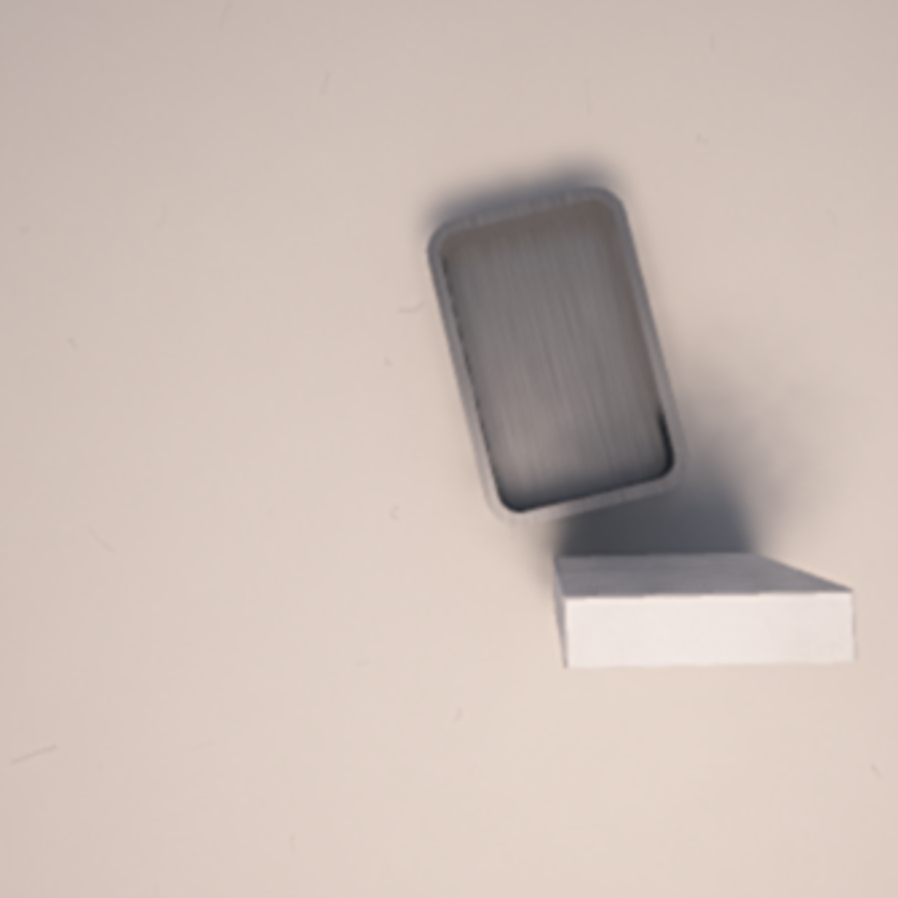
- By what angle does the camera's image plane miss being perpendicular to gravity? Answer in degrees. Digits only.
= 4
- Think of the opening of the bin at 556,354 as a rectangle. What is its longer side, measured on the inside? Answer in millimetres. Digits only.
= 94
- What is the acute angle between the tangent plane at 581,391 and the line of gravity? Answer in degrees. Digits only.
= 90
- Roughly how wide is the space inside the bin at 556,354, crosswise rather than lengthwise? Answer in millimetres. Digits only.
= 59
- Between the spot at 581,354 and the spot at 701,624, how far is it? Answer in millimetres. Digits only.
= 150
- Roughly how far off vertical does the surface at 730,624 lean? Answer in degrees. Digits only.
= 90
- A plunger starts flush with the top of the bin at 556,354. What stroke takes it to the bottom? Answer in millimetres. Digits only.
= 27
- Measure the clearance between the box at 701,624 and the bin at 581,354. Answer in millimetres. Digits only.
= 14
